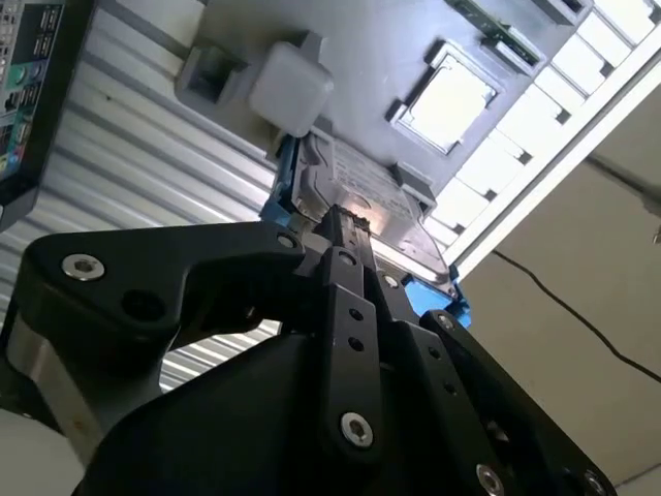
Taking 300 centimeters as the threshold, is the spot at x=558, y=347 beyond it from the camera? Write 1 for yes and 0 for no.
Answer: 0
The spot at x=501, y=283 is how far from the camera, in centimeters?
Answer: 137.7 centimeters.
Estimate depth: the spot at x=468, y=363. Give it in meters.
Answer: 0.104 meters.
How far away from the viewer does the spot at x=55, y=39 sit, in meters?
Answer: 0.265 meters.
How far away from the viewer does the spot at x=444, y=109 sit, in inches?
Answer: 11.3 inches.
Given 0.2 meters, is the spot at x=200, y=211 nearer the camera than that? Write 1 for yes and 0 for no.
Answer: 0
